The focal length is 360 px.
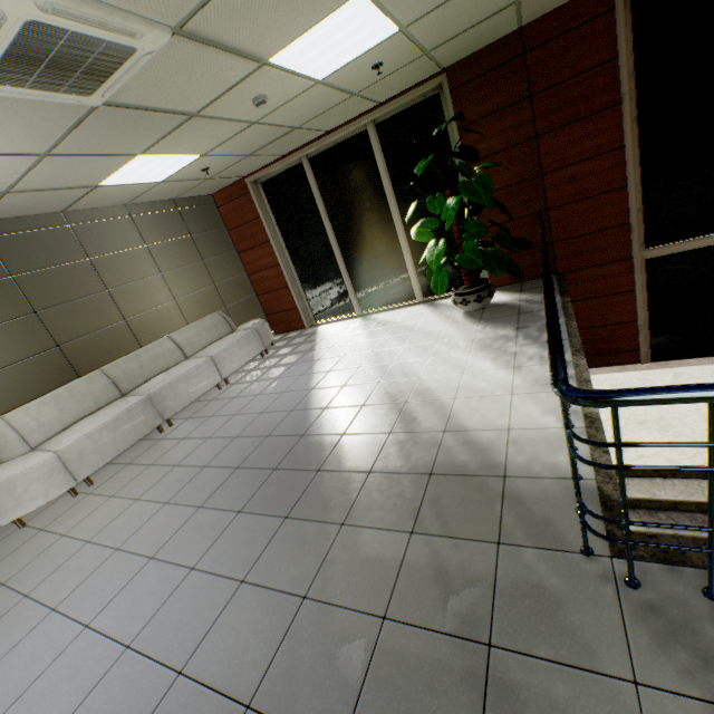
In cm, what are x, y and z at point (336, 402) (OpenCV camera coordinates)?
(-24, 53, 416)

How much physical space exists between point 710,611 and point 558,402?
1587 mm

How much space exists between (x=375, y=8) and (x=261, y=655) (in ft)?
15.0

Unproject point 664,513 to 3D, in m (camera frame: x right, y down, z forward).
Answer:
(3.33, 1.70, 3.87)

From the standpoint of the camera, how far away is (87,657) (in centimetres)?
213

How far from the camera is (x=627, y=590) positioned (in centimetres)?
153

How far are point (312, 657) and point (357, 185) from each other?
21.6 ft

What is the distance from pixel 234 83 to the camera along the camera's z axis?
332cm

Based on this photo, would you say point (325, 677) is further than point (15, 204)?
No

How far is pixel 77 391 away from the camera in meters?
4.88

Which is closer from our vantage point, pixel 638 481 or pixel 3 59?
pixel 3 59

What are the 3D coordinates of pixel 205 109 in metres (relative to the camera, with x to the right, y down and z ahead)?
(-1.54, -2.52, 3.64)

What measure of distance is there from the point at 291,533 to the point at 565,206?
5.63m

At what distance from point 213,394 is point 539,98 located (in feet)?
21.3

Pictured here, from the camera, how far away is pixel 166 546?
9.28ft

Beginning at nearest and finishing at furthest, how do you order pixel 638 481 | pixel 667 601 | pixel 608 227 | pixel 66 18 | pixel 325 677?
1. pixel 667 601
2. pixel 325 677
3. pixel 66 18
4. pixel 638 481
5. pixel 608 227

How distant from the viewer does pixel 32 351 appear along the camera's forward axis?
15.3ft

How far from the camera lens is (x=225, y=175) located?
6461 mm

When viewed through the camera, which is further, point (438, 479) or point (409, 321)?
point (409, 321)

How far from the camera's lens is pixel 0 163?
3.21 meters

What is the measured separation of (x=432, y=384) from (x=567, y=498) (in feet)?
6.11

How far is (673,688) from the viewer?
1.23 metres

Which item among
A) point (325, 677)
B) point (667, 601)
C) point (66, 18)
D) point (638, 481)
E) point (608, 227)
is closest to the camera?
point (667, 601)
